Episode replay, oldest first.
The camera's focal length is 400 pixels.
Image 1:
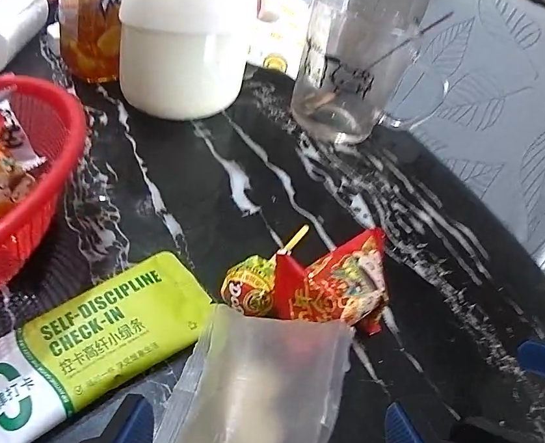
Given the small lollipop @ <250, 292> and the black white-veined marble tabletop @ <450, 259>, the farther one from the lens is the black white-veined marble tabletop.
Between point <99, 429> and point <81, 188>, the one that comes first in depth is point <99, 429>.
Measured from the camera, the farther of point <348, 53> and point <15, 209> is point <348, 53>.
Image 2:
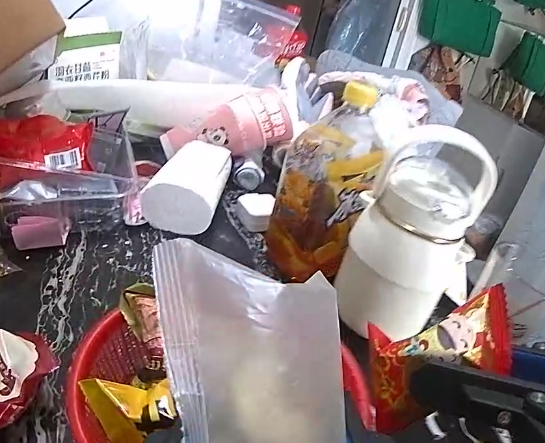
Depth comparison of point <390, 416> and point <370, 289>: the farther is point <370, 289>.
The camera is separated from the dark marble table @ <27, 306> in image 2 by 0.295 meters.
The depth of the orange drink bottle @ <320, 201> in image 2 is 0.353 meters.
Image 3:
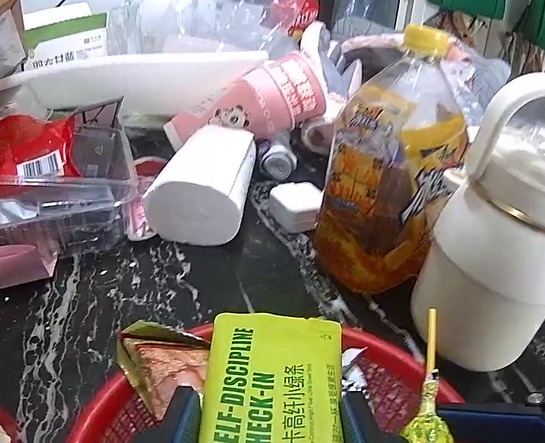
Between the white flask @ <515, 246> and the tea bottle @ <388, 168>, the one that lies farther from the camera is the tea bottle.
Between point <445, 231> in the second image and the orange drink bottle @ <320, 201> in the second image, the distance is 0.114 meters.
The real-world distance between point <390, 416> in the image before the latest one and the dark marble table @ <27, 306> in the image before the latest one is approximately 0.303 meters.
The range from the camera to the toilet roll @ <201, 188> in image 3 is 0.306 meters.
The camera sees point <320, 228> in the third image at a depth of 0.302 meters.
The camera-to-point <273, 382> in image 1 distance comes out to 0.137 meters.
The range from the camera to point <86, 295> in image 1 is 0.168 meters.
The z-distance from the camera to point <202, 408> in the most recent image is 0.111 meters.
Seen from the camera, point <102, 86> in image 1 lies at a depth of 0.318 meters.
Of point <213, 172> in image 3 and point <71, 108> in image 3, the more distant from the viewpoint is point <71, 108> in image 3.
